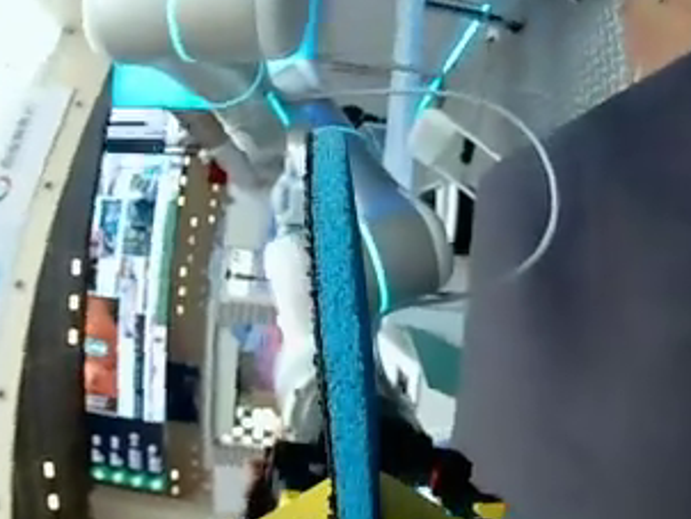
What's the depth of point (621, 424) in this frame in m?
Answer:
about 0.44 metres
Please estimate how far point (1, 197) lies from point (1, 142). Use m.
Answer:
about 0.80 metres
what is distance of point (163, 426) to the camera
Use m.
Answer:
about 6.95 metres
Guess how far point (1, 197) is from the lens. Use m.
Answer:
about 5.54 metres
Tell me: point (456, 202) or point (559, 37), which is nearer the camera?
Answer:
point (559, 37)
